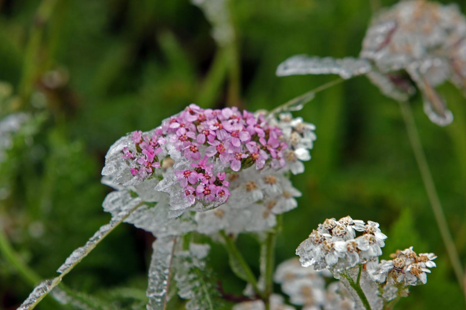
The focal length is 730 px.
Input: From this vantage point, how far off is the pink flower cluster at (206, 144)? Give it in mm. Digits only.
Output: 199
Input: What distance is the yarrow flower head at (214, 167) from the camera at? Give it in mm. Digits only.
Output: 195
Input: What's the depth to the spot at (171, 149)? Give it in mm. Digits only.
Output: 193
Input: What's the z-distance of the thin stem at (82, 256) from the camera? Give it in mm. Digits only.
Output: 195
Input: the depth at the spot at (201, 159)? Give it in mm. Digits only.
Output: 193
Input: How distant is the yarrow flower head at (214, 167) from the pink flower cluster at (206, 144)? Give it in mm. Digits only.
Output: 7
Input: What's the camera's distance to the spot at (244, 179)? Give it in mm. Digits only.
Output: 209
